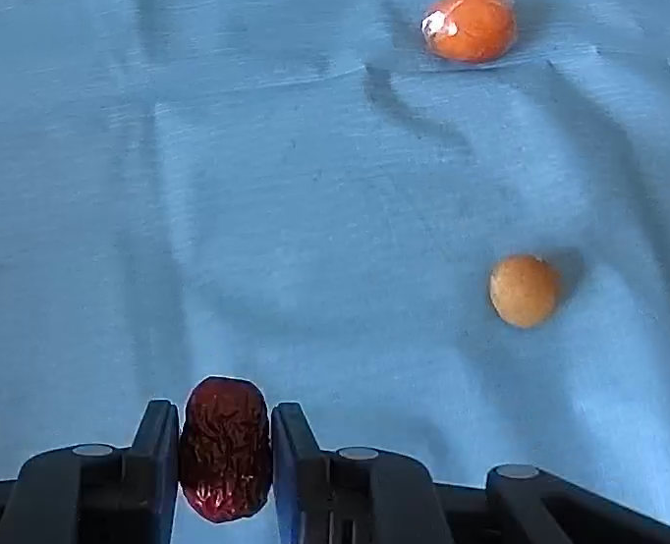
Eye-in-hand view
The camera sees the wrinkled dark red date at (x=226, y=457) at a depth of 13.9 centimeters.
In camera coordinates, pixel (x=157, y=530) has a depth of 9.9 centimeters.
When the small tan round fruit at (x=523, y=290) and pixel (x=239, y=490) are compared by camera distance, the farther is the small tan round fruit at (x=523, y=290).
Of pixel (x=434, y=81) and pixel (x=55, y=476), the camera is farther from pixel (x=434, y=81).
The straight-line distance between the wrinkled dark red date at (x=226, y=457) and the small tan round fruit at (x=523, y=290) is 15.5 centimeters.
The camera depth at pixel (x=263, y=352) is 25.3 centimeters.
The z-distance from the camera to pixel (x=89, y=27) is 29.3 centimeters.
The estimated distance from pixel (x=55, y=476) to pixel (x=157, y=530) is 1.8 centimeters.
